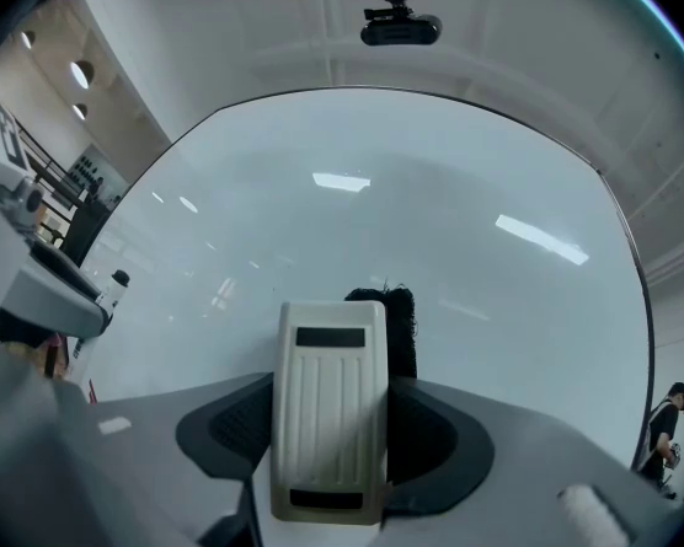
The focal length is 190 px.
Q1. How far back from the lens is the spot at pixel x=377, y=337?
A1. 8.6 cm

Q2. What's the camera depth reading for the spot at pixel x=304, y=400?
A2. 7.1 cm

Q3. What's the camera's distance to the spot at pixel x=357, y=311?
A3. 9.0 cm

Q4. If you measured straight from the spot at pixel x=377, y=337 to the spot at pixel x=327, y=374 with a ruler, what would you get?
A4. 2.9 cm

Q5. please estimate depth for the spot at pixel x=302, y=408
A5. 6.9 cm

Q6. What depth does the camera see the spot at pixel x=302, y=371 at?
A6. 7.7 cm

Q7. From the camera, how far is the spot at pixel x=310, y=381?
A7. 7.5 cm

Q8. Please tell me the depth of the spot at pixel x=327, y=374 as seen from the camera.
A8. 7.7 cm

